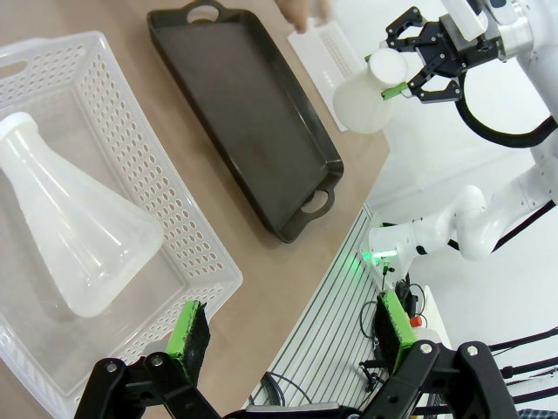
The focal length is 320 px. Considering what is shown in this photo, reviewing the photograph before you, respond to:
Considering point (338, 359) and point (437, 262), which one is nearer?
point (338, 359)

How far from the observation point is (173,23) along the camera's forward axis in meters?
0.40

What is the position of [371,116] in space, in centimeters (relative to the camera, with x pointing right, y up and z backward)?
(12.8, 13.2, -40.5)

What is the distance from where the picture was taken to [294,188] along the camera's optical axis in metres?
0.52

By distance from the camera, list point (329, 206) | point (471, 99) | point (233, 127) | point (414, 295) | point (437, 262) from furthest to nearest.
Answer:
1. point (437, 262)
2. point (471, 99)
3. point (414, 295)
4. point (329, 206)
5. point (233, 127)

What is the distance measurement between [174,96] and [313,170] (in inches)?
11.59

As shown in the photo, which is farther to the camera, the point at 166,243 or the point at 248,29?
the point at 248,29

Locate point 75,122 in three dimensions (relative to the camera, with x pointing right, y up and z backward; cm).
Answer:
(-21.2, 9.4, -27.2)

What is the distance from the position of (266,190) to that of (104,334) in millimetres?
304

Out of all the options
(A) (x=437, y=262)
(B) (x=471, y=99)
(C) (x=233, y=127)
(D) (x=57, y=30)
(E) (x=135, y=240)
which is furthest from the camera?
(A) (x=437, y=262)

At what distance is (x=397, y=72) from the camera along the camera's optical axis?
1.146 feet

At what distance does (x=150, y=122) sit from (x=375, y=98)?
285mm

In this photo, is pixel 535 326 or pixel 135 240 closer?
pixel 135 240

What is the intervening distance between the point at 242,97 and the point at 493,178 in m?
1.52

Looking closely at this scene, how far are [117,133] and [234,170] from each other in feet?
0.57

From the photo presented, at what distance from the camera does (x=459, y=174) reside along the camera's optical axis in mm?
1508

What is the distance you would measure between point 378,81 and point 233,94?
22.8cm

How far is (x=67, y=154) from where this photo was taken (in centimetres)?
26.1

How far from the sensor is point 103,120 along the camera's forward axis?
0.28 metres

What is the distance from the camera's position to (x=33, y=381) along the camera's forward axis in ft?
0.49

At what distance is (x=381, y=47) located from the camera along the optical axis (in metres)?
0.36

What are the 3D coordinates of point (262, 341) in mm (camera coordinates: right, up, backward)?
(-20, -168, -390)

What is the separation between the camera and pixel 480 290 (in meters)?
1.55
